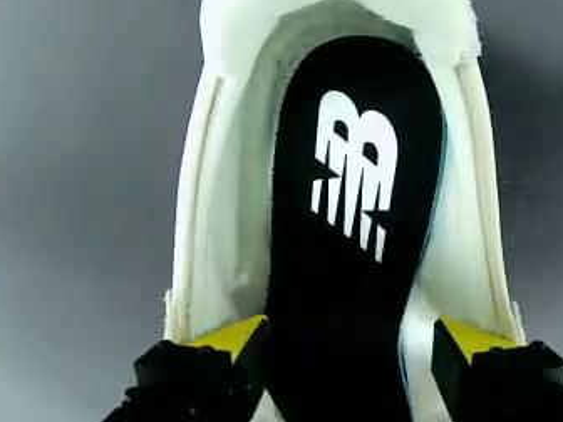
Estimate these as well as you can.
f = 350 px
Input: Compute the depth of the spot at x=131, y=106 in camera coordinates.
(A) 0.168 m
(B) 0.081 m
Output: A
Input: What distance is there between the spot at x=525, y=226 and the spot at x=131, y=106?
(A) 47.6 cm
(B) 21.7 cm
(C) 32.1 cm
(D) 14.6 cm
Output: B
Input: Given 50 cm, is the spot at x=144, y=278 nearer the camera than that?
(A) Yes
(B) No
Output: A
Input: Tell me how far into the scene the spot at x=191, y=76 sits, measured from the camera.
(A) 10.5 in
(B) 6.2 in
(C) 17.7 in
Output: B
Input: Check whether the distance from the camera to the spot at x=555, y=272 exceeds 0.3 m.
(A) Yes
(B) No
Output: B
